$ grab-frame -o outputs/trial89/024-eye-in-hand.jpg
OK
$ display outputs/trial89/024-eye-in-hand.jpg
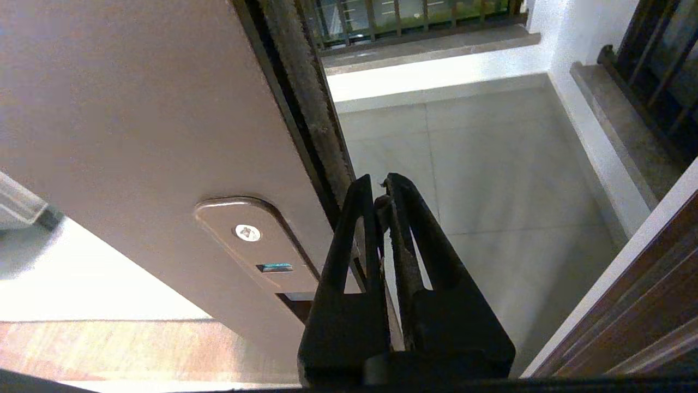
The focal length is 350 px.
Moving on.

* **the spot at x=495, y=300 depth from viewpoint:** 1.27 m
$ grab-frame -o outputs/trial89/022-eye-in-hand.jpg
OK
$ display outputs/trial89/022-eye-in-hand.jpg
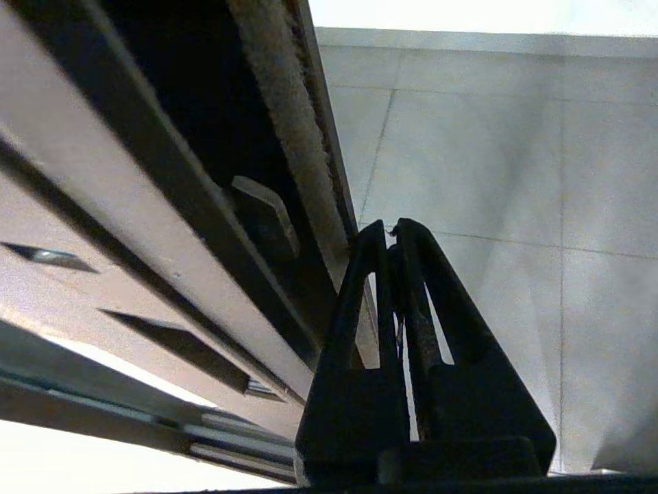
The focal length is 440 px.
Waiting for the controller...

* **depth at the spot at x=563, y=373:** 1.14 m
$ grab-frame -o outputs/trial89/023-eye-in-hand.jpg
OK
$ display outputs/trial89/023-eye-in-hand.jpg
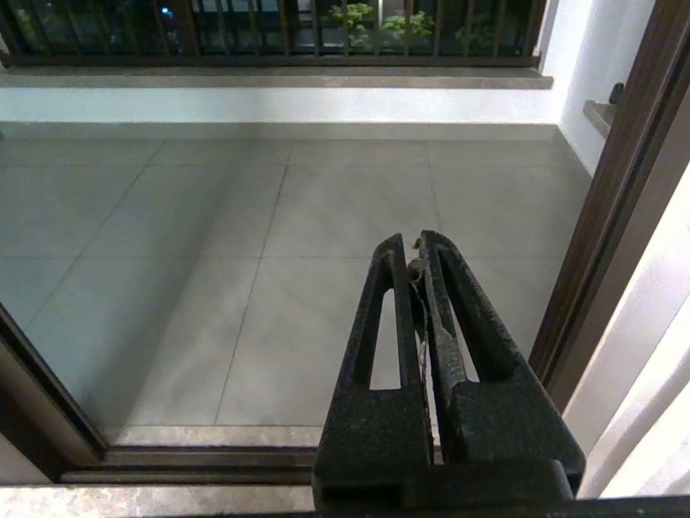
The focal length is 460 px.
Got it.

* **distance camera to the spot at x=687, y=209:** 0.41 m
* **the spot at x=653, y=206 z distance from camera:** 0.44 m
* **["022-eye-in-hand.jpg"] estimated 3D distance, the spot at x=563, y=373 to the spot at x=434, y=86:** 1.11 m
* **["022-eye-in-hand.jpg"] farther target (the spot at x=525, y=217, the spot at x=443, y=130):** the spot at x=443, y=130
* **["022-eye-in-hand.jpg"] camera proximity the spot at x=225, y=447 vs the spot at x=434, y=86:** the spot at x=225, y=447
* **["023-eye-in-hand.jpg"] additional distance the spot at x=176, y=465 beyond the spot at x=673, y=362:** 0.59 m
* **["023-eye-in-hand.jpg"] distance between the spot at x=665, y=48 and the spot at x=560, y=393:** 0.50 m
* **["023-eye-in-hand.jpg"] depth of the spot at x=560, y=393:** 0.69 m
